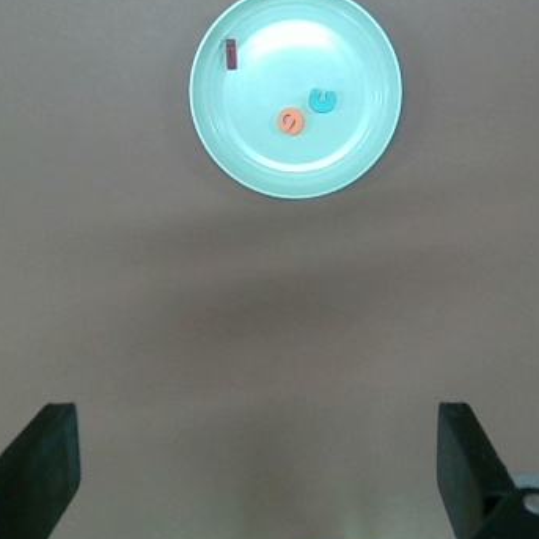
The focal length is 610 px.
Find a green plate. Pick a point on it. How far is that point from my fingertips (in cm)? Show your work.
Where the fingertips would meet: pixel (260, 416), depth: about 16.4 cm
Green plate: pixel (261, 140), depth: about 59.1 cm
Forward = object depth - fingertip depth = 59.1 - 16.4 = 42.7 cm
Right of the fingertips: about -2.6 cm
Down from the fingertips: about -10.6 cm
Straight-line distance = sqrt(forward^2 + right^2 + down^2) = sqrt(42.7^2 + (-2.6)^2 + (-10.6)^2) = 44.1 cm
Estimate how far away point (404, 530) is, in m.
0.683
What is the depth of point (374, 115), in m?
0.583
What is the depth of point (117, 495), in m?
0.665
